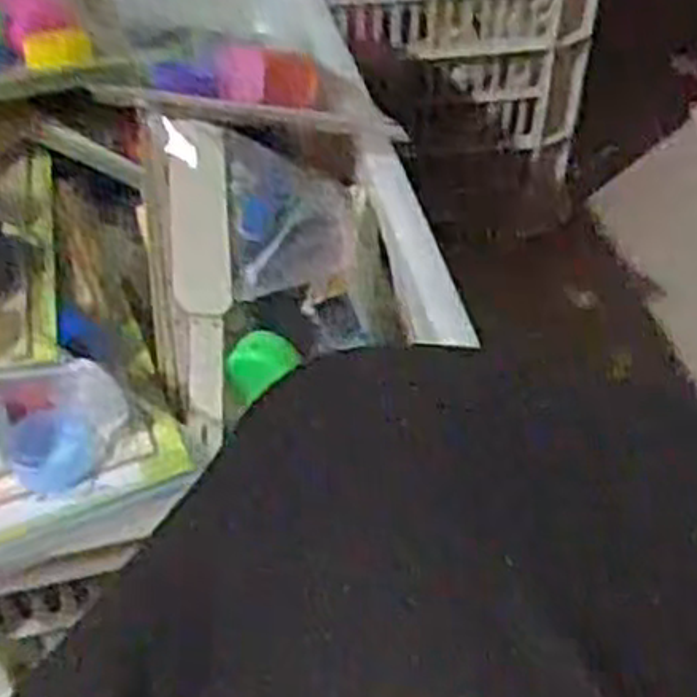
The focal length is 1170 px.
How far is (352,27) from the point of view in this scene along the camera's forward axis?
87.8 centimetres

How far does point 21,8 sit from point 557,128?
0.516 metres

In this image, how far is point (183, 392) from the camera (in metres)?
0.518

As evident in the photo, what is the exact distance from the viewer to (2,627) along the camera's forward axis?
20.11 inches

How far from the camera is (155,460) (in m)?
0.487

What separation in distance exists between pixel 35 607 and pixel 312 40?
15.73 inches

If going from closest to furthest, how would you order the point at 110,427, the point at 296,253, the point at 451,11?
the point at 110,427 → the point at 296,253 → the point at 451,11

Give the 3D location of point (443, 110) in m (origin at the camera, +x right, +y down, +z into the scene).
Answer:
(0.076, -0.189, 0.947)

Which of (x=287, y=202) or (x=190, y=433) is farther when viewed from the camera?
(x=287, y=202)

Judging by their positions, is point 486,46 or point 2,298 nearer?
point 2,298

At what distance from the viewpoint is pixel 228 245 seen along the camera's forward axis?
53.9 centimetres

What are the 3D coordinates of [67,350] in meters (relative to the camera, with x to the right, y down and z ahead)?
(-0.115, 0.001, 0.481)

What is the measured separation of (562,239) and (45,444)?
2.134 feet

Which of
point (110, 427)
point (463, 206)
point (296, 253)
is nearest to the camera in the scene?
point (110, 427)

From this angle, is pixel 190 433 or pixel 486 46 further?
pixel 486 46

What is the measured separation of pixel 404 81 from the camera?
92.7 centimetres

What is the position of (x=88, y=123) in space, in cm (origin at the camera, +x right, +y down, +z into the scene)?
(-12.3, -10.6, 56.5)

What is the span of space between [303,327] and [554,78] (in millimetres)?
482

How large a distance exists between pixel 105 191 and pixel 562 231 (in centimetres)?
54.0

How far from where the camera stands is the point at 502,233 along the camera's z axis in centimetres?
102.4

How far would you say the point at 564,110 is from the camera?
97.4 centimetres

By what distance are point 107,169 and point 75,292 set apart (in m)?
0.077

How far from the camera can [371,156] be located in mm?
606
